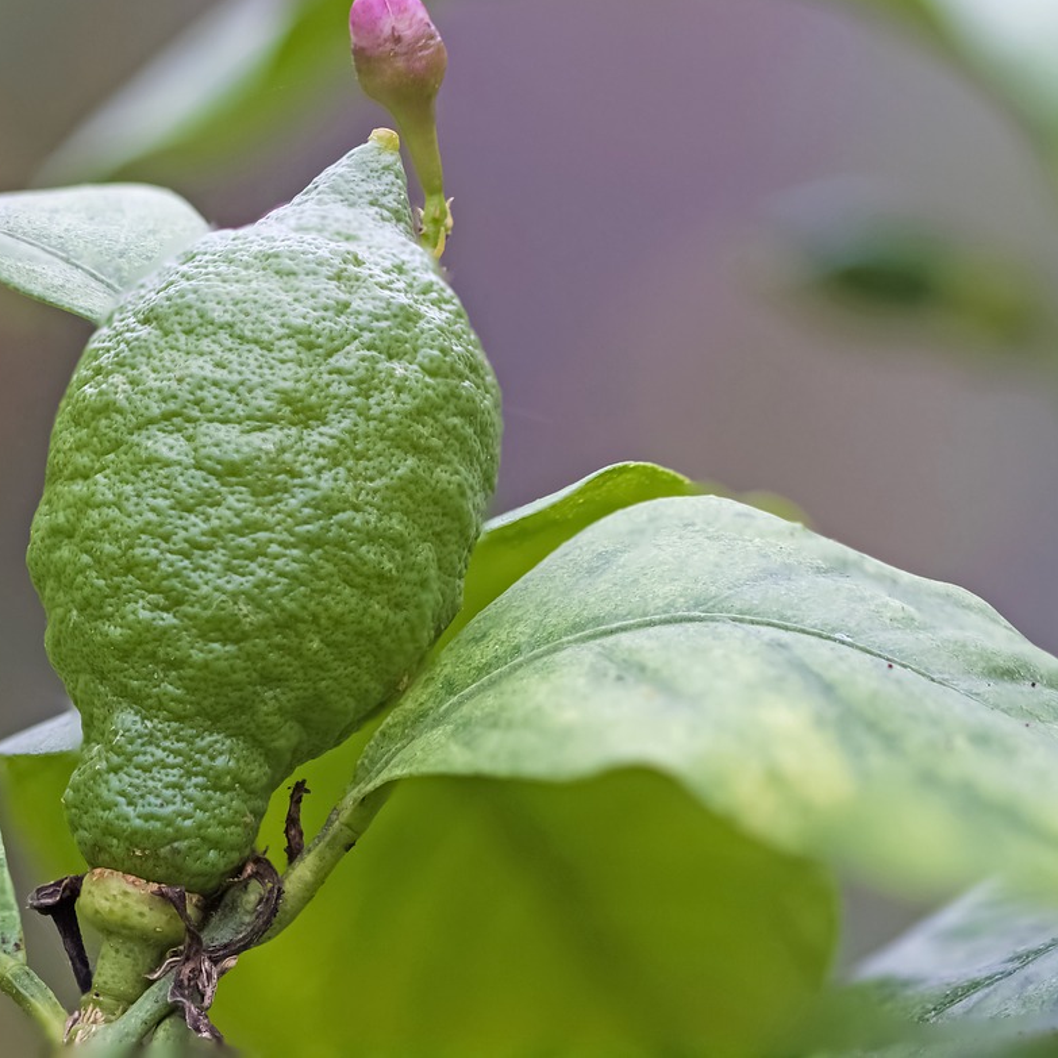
### Estimate the true distance between the green lemon near (256, 516) and the small green bud on stem near (407, 85). Report lengths in m. Answer in JSON.
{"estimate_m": 0.051}

### Find the depth of the small green bud on stem near (407, 85). Report lengths in m. Answer in JSON.
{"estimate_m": 0.217}

### If I'm looking through this camera, how far away is the green lemon? Report lengths in m. Answer in JSON.
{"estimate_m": 0.190}

### Given the spot at (995, 827) and the spot at (342, 197), return the one closer to the camera. Answer in JSON.
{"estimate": "spot at (995, 827)"}

### How much distance separates the camera from the spot at (206, 557)? Report lengths in m. Answer in JSON.
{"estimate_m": 0.190}

### Give me the depth of the spot at (35, 789). Report lengths in m. Answer in JSON.
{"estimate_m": 0.245}

